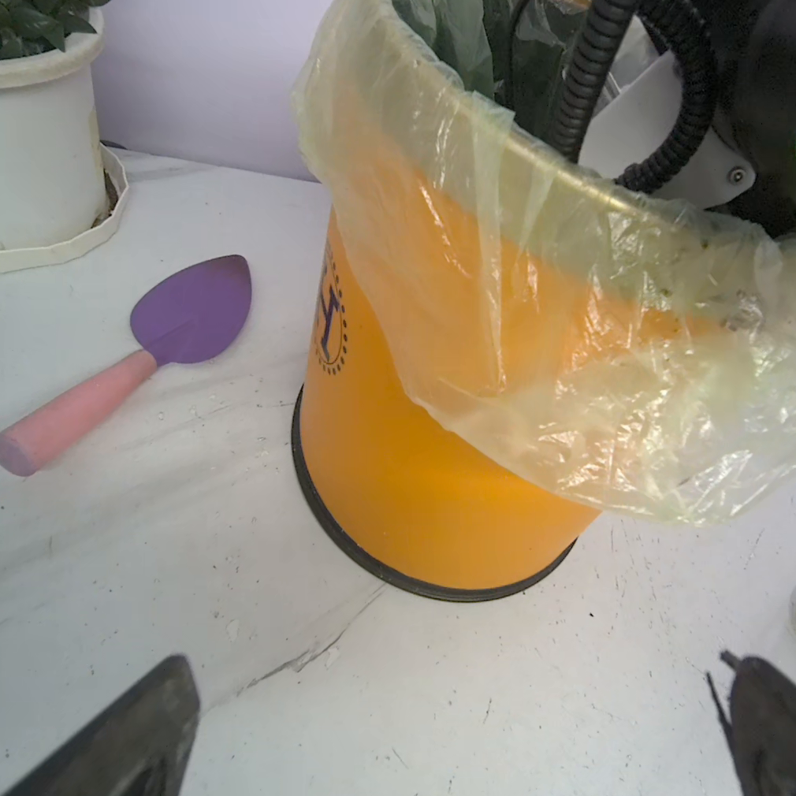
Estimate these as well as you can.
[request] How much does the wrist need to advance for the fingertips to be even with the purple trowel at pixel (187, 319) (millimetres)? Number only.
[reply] 307
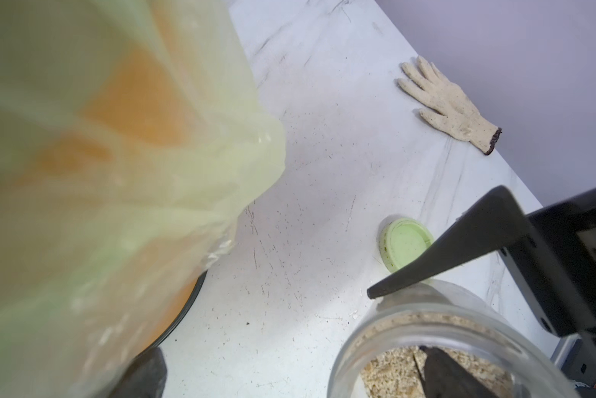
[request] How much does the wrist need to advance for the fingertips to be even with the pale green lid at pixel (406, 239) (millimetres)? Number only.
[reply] 233
